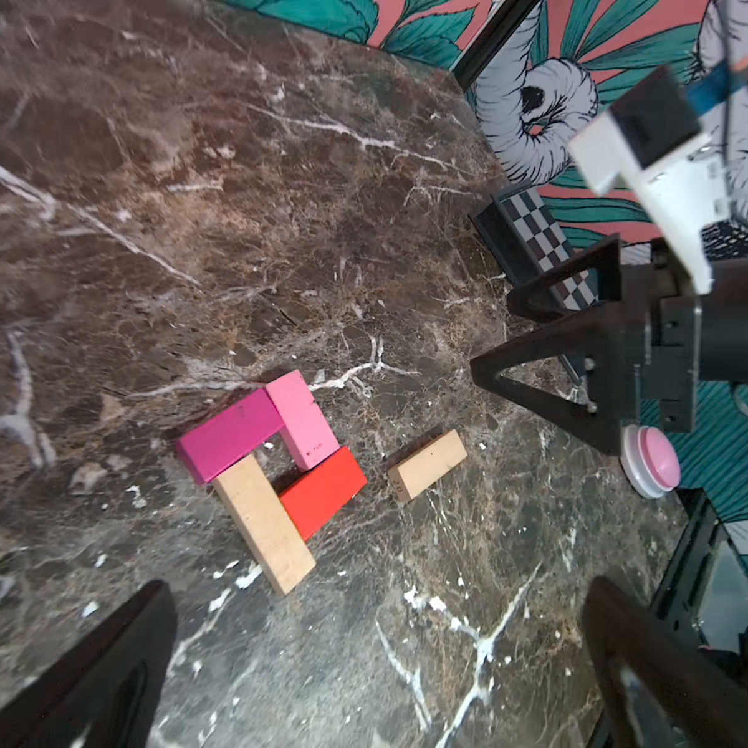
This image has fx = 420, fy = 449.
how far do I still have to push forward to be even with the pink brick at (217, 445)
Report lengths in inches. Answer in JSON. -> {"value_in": 5.5}
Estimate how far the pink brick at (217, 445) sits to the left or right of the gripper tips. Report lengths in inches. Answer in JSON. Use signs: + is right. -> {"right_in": -3.7}
